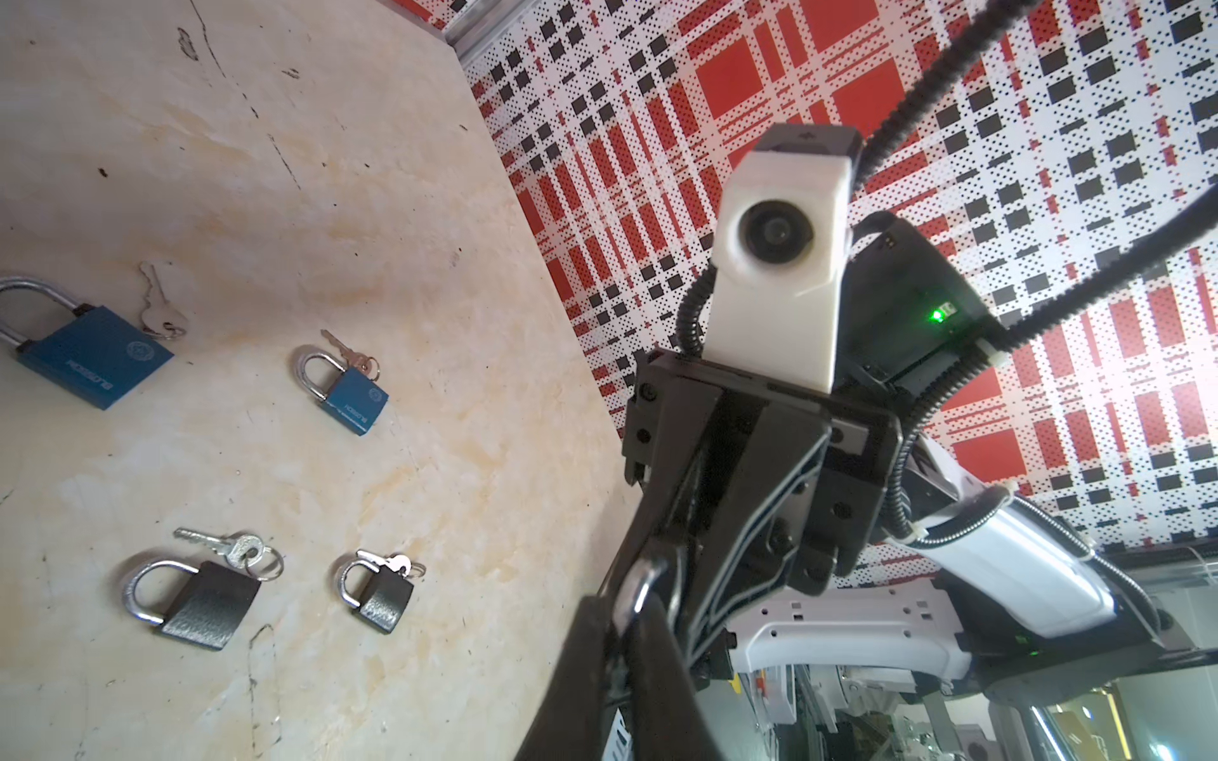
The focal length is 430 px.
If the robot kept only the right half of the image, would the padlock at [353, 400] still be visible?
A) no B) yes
A
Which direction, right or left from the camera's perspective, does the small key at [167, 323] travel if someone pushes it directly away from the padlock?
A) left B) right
A
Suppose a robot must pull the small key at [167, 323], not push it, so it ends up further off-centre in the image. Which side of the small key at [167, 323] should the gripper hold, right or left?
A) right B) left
B
